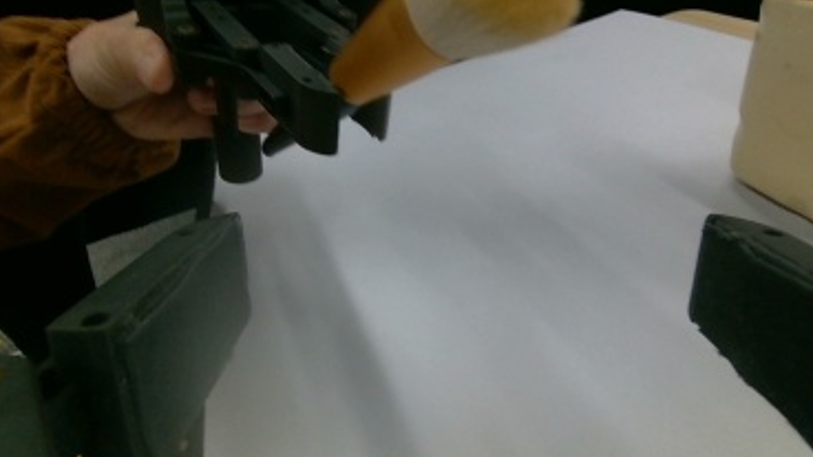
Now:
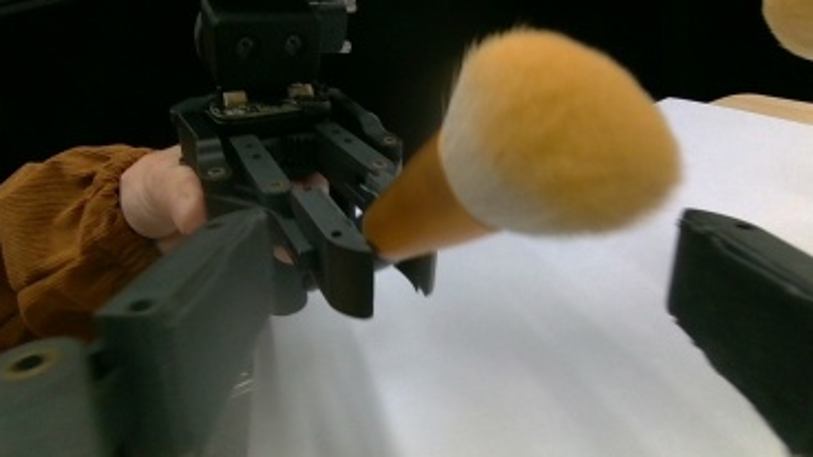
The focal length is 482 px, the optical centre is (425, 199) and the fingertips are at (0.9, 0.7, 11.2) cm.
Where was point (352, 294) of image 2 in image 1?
[319, 133]
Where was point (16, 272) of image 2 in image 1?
out of view
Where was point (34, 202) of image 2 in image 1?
out of view
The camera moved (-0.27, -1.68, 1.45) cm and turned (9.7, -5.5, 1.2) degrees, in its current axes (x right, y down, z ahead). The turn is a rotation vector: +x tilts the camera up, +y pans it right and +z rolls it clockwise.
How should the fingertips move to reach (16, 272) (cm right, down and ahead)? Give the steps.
Match in image 1: out of view, so can't triangulate
Depth ≈ 23.1 cm
Right of the camera ≈ -19.8 cm
Down from the camera ≈ 3.5 cm
Offset = (right, down, depth) - fingertips = (-19.8, 3.5, 23.1) - (0.9, 0.7, 11.2) = (-20.7, 2.8, 11.9) cm
If I closed now, would that point be between the fingertips? no
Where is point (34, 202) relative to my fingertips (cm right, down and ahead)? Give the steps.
Match in image 1: out of view, so can't triangulate
Depth ≈ 23.7 cm
Right of the camera ≈ -19.5 cm
Down from the camera ≈ 0.1 cm
Offset = (right, down, depth) - fingertips = (-19.5, 0.1, 23.7) - (0.9, 0.7, 11.2) = (-20.4, -0.6, 12.5) cm
If I closed now, would that point be between the fingertips? no
